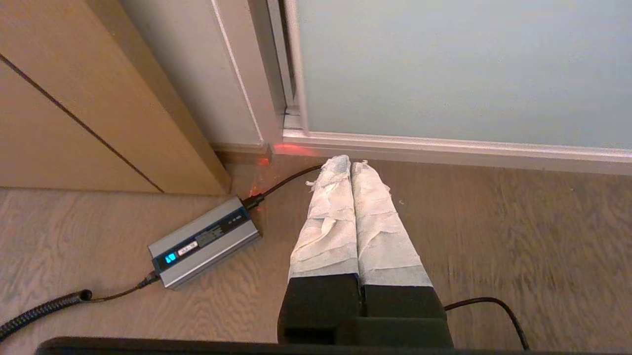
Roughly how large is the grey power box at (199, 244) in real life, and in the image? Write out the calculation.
True span: about 21.2 cm
Endpoints: (155, 270), (249, 217)
Span in the image = sqrt((249 - 155)^2 + (270 - 217)^2) = 108 px
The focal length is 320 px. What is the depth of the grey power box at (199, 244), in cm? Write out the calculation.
Distance = focal length * true span / span in the image = 320 * 21.2 / 108 = 62.8 cm
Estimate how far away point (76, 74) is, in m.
0.395
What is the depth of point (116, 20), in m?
0.346
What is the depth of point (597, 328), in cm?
62.3
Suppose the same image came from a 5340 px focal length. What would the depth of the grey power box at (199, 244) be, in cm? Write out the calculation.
Distance = focal length * true span / span in the image = 5340 * 21.2 / 108 = 1048.2 cm
